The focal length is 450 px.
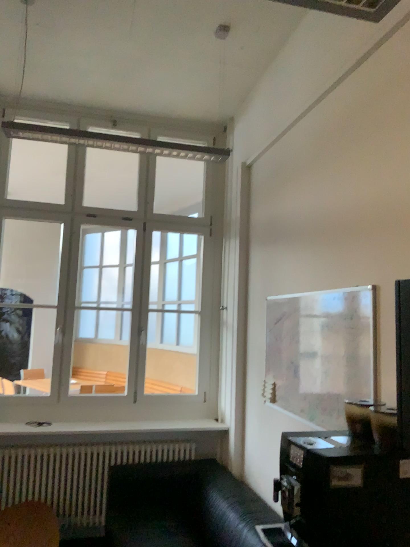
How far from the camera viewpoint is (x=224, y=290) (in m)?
3.87

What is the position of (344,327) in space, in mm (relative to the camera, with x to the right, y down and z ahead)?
(644, 273, 2096)

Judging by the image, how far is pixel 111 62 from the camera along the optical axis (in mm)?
3197

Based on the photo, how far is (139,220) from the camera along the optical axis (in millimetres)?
4039

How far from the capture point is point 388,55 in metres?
1.90

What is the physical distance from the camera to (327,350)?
7.27 feet

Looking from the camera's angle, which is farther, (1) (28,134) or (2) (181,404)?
(2) (181,404)

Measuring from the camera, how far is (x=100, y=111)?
12.9 feet

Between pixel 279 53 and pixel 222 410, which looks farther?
pixel 222 410

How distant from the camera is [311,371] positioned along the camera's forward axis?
2.37 metres

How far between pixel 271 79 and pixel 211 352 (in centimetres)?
230

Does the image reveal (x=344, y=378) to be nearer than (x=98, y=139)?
Yes

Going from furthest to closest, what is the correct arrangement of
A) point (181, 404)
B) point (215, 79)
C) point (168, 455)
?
point (181, 404), point (168, 455), point (215, 79)

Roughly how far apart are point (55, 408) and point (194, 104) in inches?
107

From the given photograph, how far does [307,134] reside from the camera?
2.61m

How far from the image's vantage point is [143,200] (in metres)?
4.05

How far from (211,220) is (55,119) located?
1.63 meters

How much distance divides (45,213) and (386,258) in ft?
9.56

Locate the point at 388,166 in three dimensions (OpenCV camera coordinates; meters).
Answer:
(0.76, -0.42, 1.88)

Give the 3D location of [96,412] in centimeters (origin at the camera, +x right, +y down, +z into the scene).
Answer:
(-88, 118, 372)

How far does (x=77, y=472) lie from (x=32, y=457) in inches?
14.4

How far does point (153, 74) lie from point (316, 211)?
1.72 metres

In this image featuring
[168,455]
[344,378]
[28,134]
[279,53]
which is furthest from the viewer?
[168,455]
